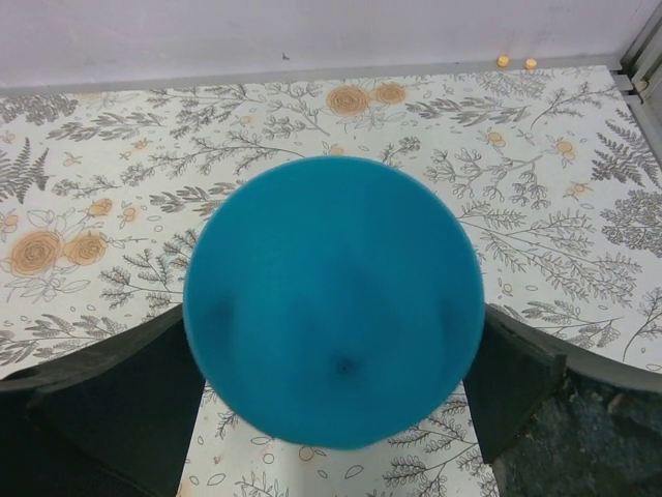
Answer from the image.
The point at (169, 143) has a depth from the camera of 36 cm.
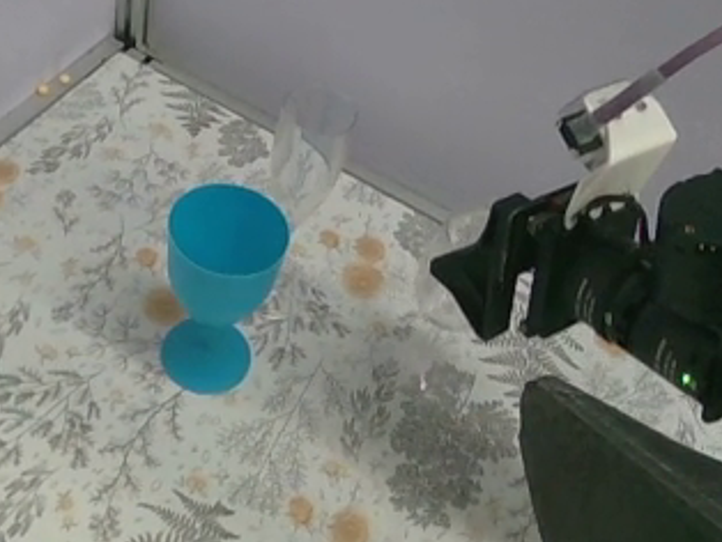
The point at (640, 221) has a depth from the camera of 56 cm.
